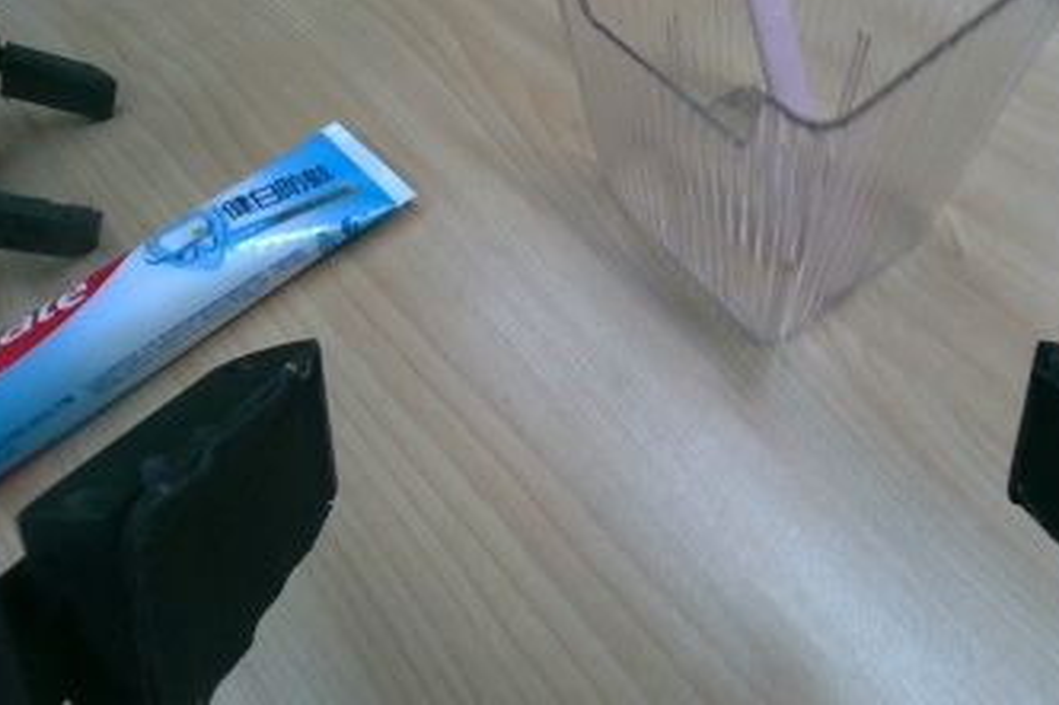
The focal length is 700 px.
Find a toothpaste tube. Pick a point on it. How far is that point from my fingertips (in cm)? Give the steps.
Where the fingertips would meet: pixel (662, 362), depth ≈ 11.2 cm
Toothpaste tube: pixel (84, 346), depth ≈ 23.2 cm
Ahead = object depth - fingertip depth = 23.2 - 11.2 = 12.0 cm
Right of the fingertips ≈ -18.5 cm
Down from the fingertips ≈ 0.2 cm
Total distance = √(ahead² + right² + down²) = √(12.0² + (-18.5)² + 0.2²) = 22.1 cm
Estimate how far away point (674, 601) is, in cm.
19.6
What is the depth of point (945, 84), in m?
0.152
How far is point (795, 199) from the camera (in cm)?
16.0
